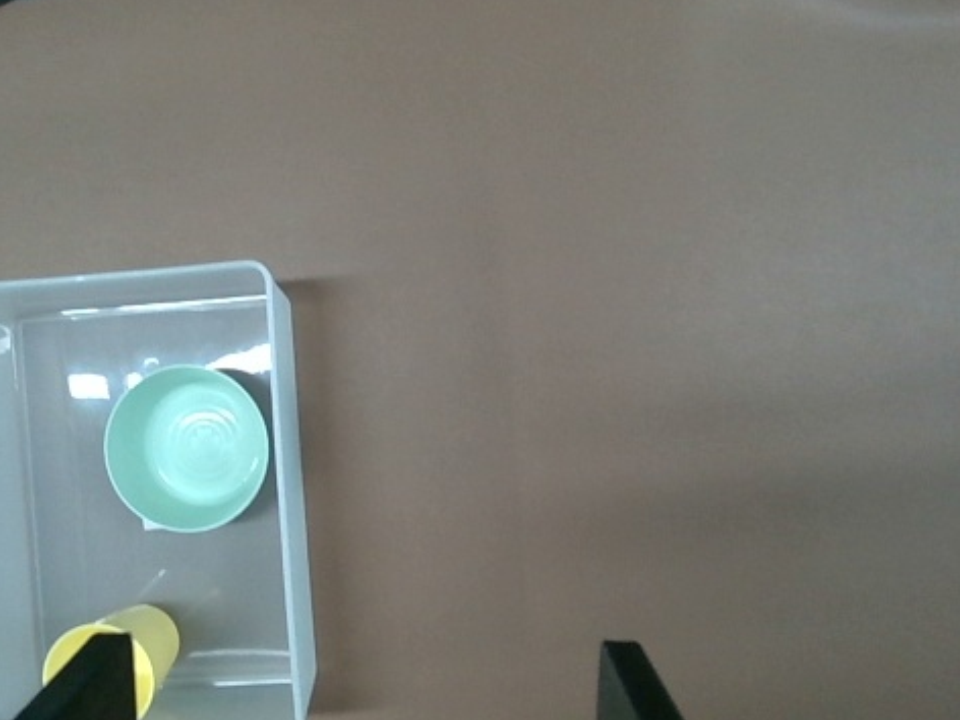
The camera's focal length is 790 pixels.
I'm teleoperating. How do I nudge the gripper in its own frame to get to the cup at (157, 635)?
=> 17.7 cm left, 15.1 cm down, 38.4 cm forward.
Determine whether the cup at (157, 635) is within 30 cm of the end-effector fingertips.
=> No.
